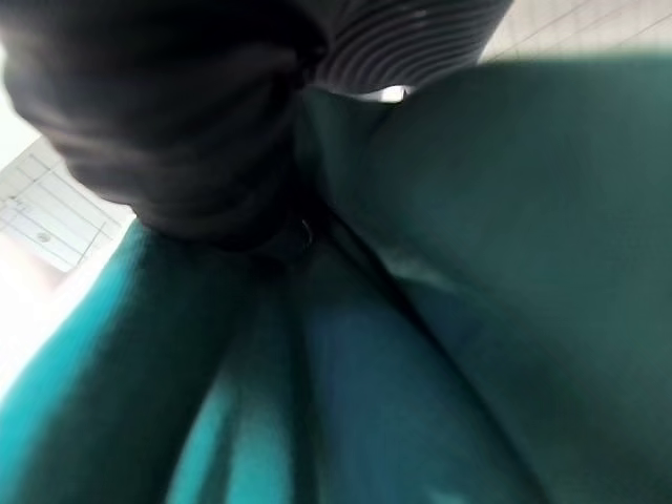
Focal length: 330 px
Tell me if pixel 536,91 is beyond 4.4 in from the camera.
Nope.
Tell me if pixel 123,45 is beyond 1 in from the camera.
Yep.
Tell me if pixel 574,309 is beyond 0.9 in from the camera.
Yep.
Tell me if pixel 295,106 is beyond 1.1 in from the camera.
Yep.
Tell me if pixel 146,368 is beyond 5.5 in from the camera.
Nope.
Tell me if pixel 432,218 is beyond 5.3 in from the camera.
Nope.
